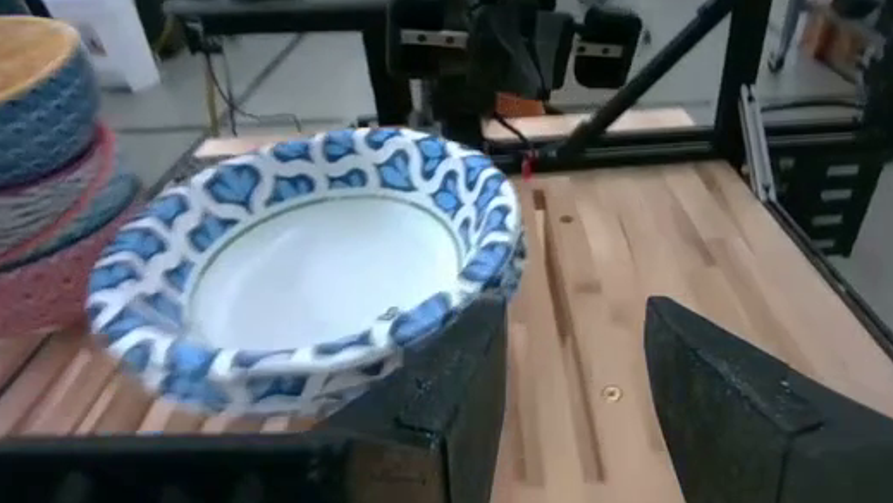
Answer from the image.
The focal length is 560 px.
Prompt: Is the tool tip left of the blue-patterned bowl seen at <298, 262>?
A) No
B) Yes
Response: A) No

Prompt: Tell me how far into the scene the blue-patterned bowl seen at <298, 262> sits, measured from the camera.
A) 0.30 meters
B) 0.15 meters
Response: A) 0.30 meters

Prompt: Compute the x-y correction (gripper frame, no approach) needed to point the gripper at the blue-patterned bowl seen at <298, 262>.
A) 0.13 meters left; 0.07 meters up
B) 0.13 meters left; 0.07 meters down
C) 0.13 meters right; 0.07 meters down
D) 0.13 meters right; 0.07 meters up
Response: B) 0.13 meters left; 0.07 meters down

